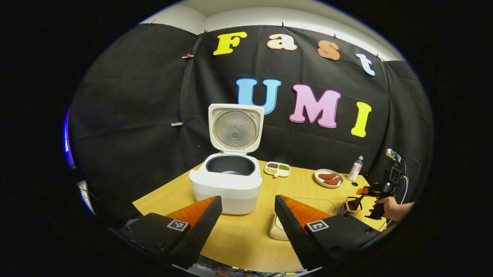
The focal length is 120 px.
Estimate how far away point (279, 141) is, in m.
0.849
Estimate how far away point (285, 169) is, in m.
0.737
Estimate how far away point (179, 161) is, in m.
1.005
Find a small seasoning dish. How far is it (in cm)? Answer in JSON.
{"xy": [278, 169], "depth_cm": 72.3}
